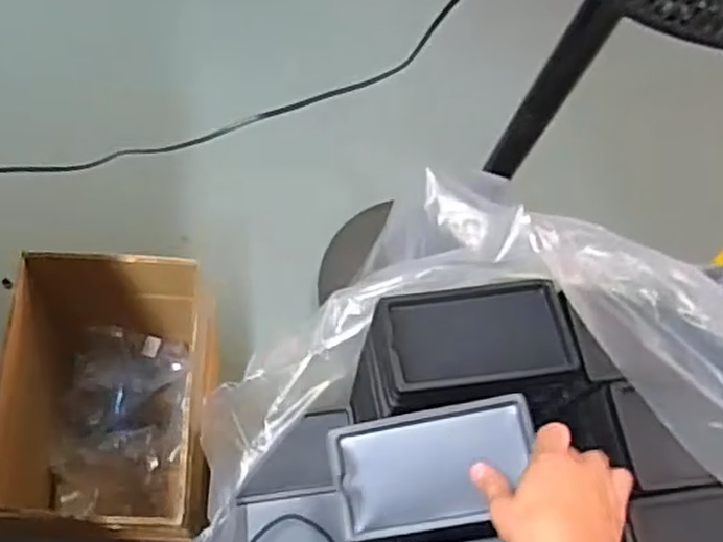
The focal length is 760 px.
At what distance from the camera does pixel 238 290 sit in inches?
50.49

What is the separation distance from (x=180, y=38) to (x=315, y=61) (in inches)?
11.69

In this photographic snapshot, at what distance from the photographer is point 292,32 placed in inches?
64.06

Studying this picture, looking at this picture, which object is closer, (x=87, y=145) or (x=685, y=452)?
(x=685, y=452)

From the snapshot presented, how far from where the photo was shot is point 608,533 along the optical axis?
0.532 m

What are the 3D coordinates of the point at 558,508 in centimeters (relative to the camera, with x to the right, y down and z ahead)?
(13.2, 16.2, 52.4)

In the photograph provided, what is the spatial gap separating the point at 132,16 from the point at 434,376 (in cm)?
130.7

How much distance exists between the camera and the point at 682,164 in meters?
1.864

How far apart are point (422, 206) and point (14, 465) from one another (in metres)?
0.567

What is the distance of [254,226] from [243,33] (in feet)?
1.797

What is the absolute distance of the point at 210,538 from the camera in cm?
74.9

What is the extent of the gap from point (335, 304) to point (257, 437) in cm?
15.6

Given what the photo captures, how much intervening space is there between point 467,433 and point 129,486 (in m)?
0.613

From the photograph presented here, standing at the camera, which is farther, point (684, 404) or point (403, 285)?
point (403, 285)

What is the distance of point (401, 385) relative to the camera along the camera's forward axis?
2.145 feet

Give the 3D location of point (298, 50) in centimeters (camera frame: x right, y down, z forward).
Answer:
(-13.7, -46.2, 162.6)

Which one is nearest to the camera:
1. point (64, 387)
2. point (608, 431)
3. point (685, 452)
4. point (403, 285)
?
point (685, 452)

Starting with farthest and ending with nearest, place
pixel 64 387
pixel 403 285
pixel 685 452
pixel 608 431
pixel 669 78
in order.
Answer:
pixel 669 78 > pixel 64 387 > pixel 403 285 > pixel 608 431 > pixel 685 452

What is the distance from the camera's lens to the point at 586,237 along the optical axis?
28.93 inches

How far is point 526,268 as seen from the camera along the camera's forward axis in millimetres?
695

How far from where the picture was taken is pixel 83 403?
3.382 ft

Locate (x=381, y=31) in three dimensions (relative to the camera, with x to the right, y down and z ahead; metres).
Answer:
(0.036, -0.492, 1.622)

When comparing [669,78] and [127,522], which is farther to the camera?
[669,78]
